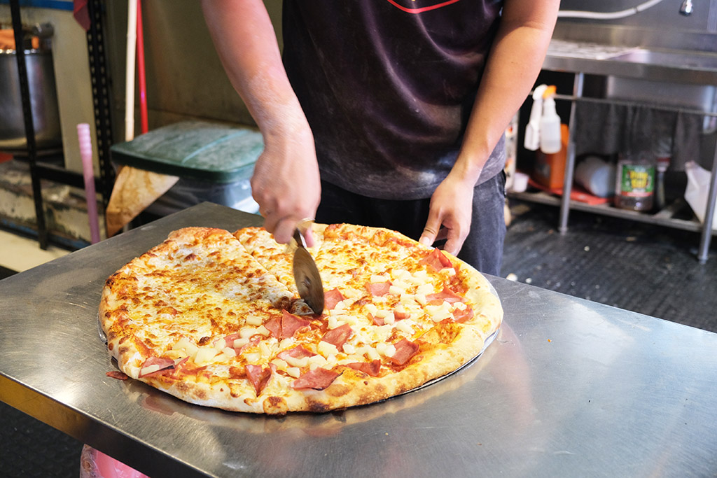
How long is it, the pizza at pixel (276, 338)? Answer in meters. Digits only.
0.59
From this vantage point, how far off is the pink plastic tube at pixel (89, 180)? Answer in meters. Digits only.
2.48
dist the pink plastic tube at pixel (89, 180) to the pizza cutter at pixel (307, 275)? Answer in meters. Digits only.
1.14
